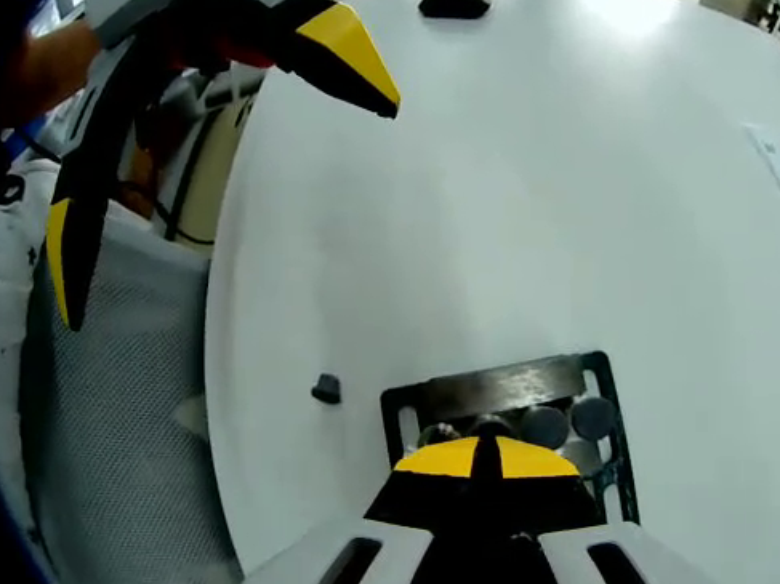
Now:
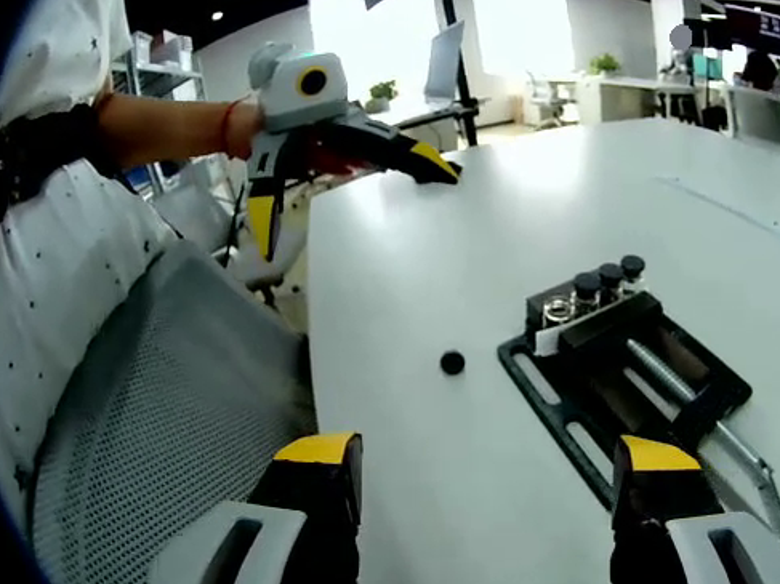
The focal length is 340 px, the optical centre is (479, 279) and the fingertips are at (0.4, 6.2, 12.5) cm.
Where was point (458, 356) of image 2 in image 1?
[336, 386]
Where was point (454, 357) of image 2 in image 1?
[330, 386]
